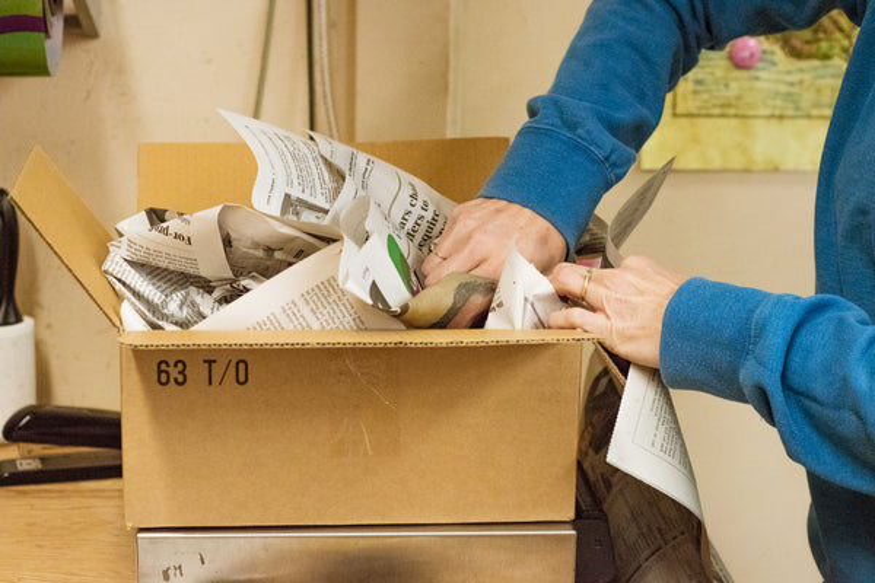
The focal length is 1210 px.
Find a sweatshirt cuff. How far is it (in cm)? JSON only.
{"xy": [551, 180], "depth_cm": 113.1}
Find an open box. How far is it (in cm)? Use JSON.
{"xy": [323, 384], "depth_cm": 96.3}
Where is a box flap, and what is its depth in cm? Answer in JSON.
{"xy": [352, 338], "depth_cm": 89.9}
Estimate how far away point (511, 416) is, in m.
0.981
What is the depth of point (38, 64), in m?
1.351
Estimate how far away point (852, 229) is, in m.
0.988
